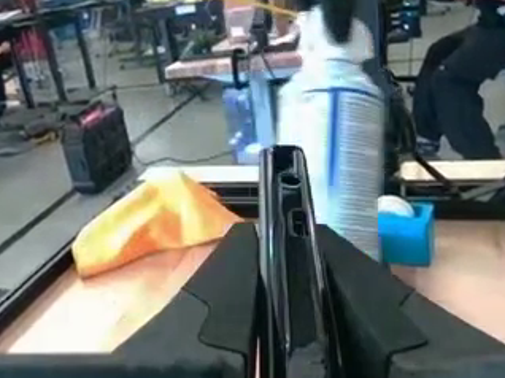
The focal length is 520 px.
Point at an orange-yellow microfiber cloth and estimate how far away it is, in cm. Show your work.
Location: (170, 216)
Opposite edges: (75, 240), (217, 200)
Apparent size = sqrt((217 - 75)^2 + (240 - 200)^2) = 148 px
Physical size: about 18.5 cm
Distance from the camera = focal length * physical size / apparent size = 520 * 18.5 / 148 = 65.0 cm
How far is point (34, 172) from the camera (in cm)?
367.9
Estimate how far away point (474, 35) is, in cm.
226.1
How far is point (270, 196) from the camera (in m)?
0.100
